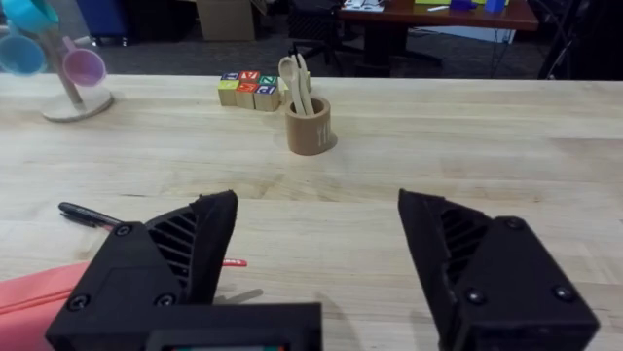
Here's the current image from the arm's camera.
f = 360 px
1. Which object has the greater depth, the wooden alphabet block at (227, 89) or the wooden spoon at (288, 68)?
the wooden alphabet block
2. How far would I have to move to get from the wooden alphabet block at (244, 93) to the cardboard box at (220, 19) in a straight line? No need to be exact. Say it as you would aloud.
two hundred ninety centimetres
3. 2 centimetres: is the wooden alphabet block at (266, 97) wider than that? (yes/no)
yes
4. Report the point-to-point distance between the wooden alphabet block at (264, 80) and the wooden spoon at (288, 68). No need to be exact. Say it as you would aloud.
twelve centimetres
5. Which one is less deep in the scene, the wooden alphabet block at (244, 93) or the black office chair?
the wooden alphabet block
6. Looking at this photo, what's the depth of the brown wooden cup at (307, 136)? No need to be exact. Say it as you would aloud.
forty-five centimetres
